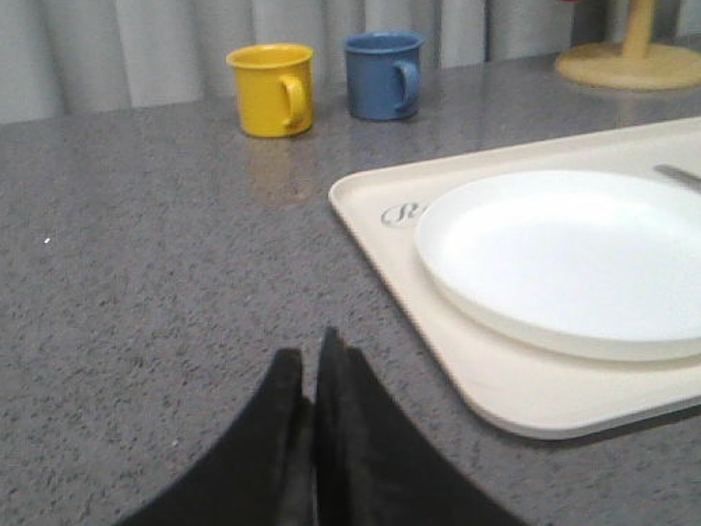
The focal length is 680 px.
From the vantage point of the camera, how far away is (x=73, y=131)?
0.644m

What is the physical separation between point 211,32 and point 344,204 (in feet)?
1.098

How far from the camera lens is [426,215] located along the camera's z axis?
41.3 centimetres

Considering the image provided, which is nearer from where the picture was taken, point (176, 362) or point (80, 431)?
point (80, 431)

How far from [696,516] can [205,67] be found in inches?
24.27

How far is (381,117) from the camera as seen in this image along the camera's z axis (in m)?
0.631

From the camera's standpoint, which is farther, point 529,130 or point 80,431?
point 529,130

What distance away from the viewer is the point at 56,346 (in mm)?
349

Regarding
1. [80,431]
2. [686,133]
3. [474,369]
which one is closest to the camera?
[80,431]

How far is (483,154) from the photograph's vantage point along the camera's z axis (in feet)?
1.687

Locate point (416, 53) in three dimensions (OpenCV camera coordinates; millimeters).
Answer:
(59, -187, 609)

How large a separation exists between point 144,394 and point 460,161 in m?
0.297

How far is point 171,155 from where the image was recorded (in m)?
0.577

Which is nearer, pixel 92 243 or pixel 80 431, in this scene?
pixel 80 431

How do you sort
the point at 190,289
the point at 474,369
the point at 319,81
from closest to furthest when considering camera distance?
the point at 474,369 < the point at 190,289 < the point at 319,81

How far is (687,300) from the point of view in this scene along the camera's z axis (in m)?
0.356

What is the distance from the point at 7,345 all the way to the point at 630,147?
0.456m

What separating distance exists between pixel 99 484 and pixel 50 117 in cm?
51.9

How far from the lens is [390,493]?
74 millimetres

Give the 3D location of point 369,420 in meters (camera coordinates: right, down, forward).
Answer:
(0.002, 0.021, 0.092)

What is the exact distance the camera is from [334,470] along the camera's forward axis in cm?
9.4

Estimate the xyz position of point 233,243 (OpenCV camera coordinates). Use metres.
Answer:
(-0.075, -0.013, 0.437)

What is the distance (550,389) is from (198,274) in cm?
21.0
